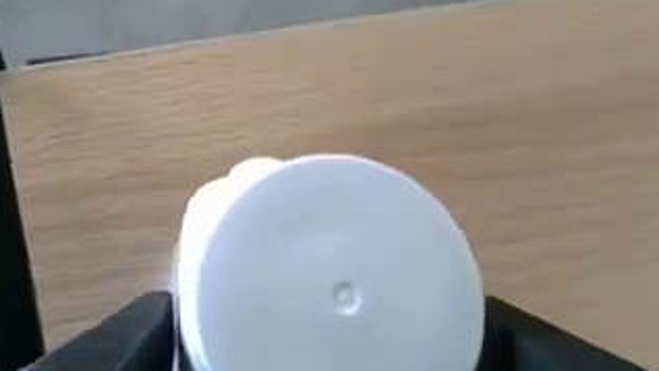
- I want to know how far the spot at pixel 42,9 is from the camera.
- 47.5 in.
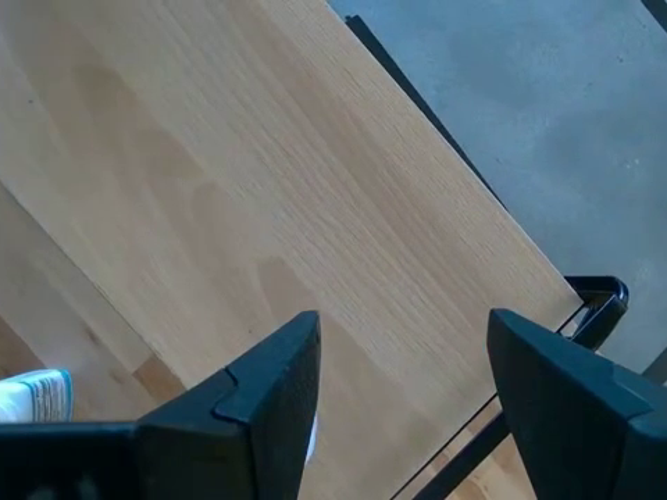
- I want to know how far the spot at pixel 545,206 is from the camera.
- 50.7 in.
